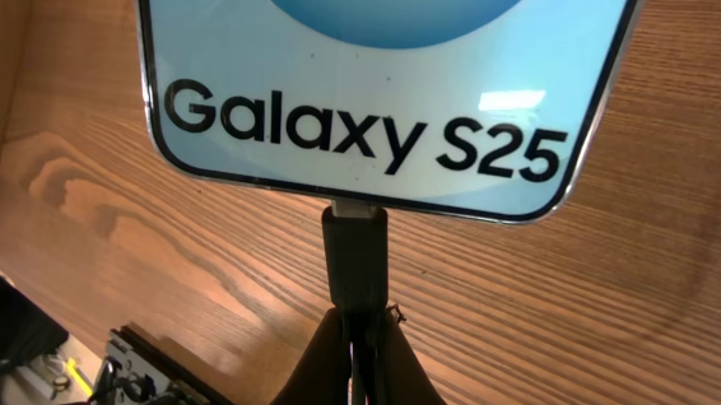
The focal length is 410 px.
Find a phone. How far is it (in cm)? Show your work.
Location: (382, 75)
Edges: (144, 84), (609, 84)
Size in pixels = 609 - 144 = 465 px
Real size ≈ 6.8 cm
Distance = focal length · real size / size in pixels = 410 · 6.8 / 465 = 6.0 cm
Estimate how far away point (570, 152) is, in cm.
6.1
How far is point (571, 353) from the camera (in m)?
0.269
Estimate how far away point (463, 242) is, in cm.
30.8
